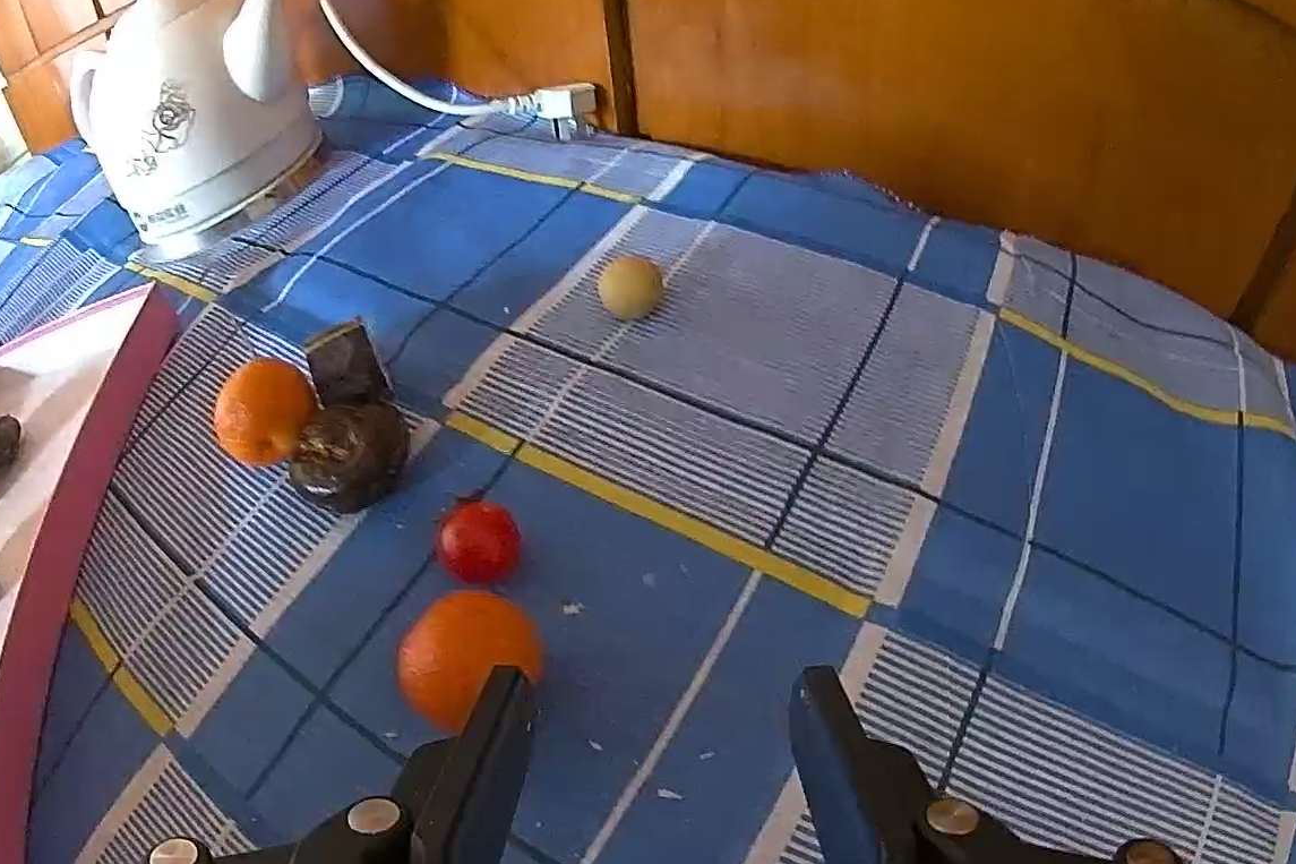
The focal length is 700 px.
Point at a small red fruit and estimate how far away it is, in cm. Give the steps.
Location: (479, 541)
Edges: (439, 522), (520, 563)
Span in pixels = √((520 - 439)² + (563 - 522)²) = 91 px
Physical span ≈ 2.8 cm
Distance = focal length × physical span / span in pixels = 700 × 2.8 / 91 = 21.5 cm
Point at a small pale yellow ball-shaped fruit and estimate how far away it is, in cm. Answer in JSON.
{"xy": [632, 287], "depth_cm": 26.9}
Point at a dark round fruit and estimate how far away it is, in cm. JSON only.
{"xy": [351, 456], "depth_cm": 21.8}
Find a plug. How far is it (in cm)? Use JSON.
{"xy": [564, 109], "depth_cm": 37.0}
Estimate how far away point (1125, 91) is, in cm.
23.1
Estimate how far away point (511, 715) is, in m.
0.103
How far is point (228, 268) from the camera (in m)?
0.323
